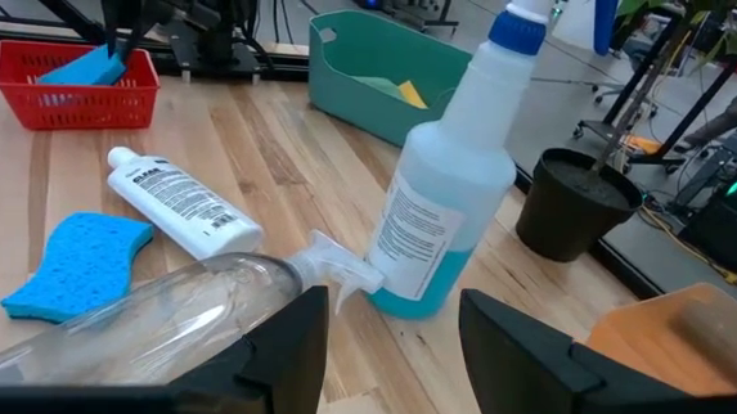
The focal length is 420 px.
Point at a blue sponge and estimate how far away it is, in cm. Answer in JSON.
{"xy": [81, 277], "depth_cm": 31.2}
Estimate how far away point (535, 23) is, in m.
0.245
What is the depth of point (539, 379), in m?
0.067
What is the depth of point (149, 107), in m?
0.490
